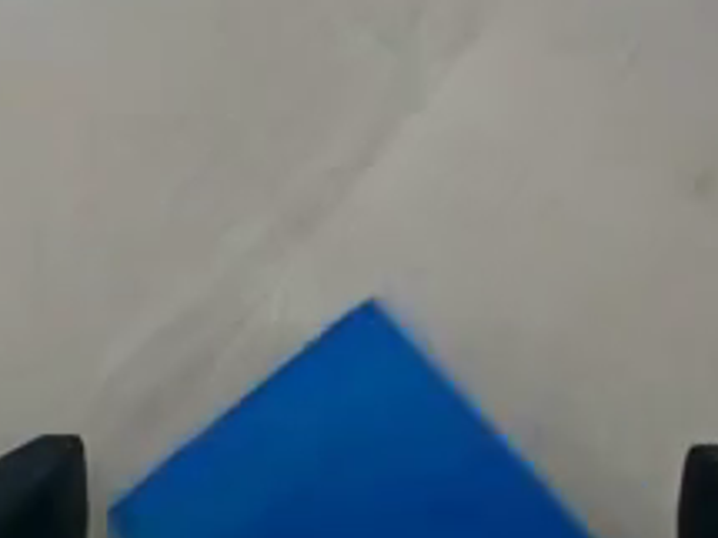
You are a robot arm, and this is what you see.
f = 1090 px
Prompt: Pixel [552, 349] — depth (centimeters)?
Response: 12.5 cm.

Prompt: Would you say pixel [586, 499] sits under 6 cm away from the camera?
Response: No.

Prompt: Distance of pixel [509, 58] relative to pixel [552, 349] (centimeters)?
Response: 3.8 cm.

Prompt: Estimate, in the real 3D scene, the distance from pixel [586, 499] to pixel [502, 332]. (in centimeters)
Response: 2.1 cm.

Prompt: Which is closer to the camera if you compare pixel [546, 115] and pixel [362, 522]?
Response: Pixel [362, 522].

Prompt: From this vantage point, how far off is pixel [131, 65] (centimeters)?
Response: 13.1 cm.

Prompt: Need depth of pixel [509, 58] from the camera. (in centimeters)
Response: 13.9 cm.

